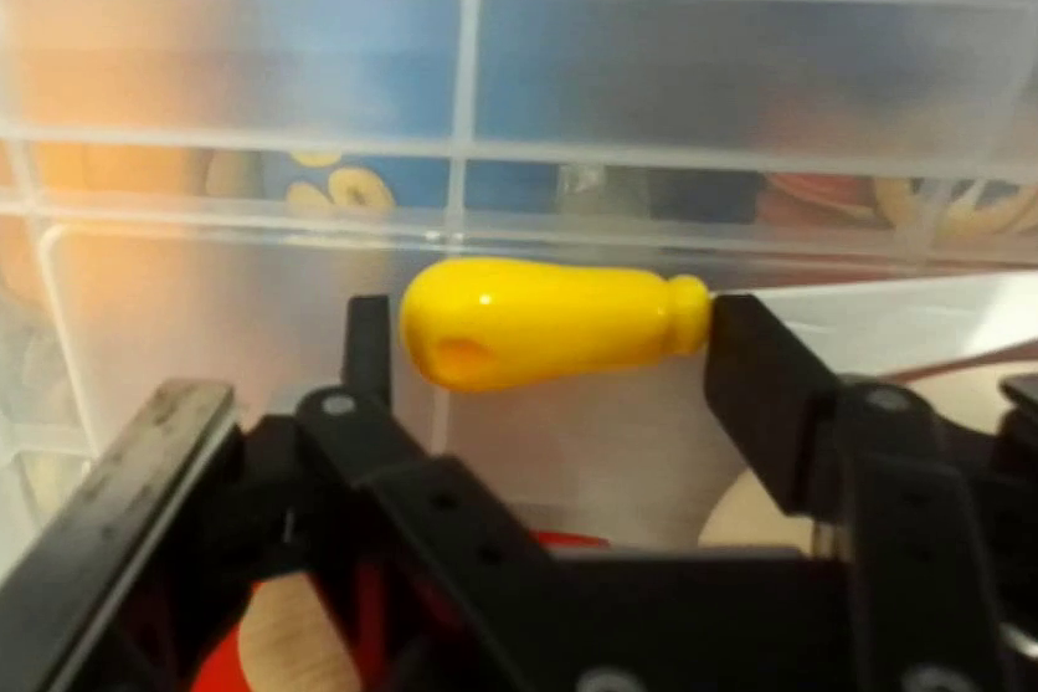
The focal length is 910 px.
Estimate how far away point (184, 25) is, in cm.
15.2
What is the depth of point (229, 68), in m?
0.15
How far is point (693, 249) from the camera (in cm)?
17.3
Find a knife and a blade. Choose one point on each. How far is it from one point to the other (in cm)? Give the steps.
Knife: pixel (648, 319), depth ≈ 16.0 cm
Blade: pixel (971, 309), depth ≈ 16.8 cm
Offset in the image plane ≈ 6.1 cm
Depth offset = 16.8 - 16.0 = 0.8 cm
Distance = sqrt(offset in the image plane^2 + depth offset^2) = sqrt(6.1^2 + 0.8^2) = 6.2 cm
